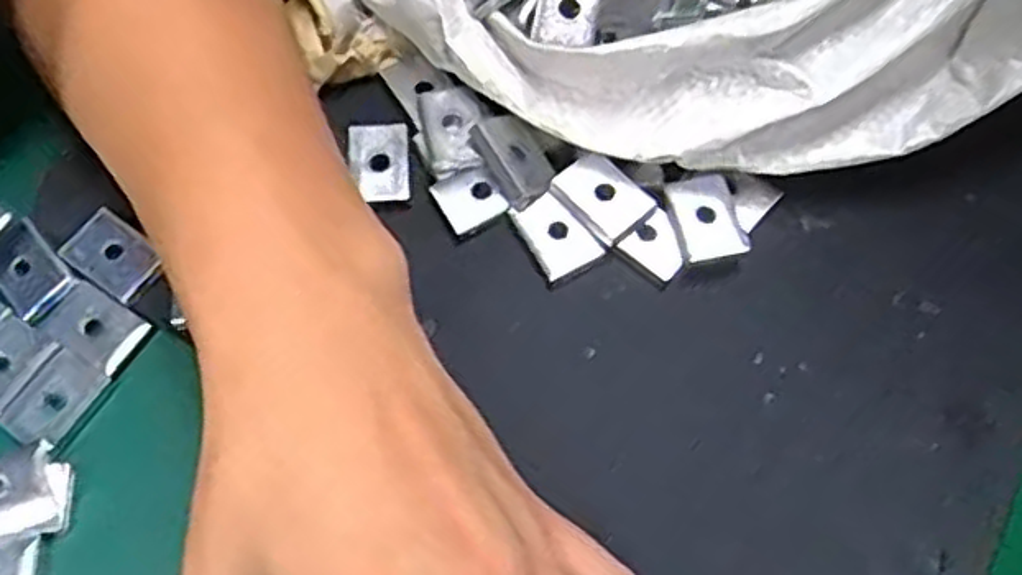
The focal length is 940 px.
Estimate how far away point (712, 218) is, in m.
0.288
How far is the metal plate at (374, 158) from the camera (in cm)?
30.1
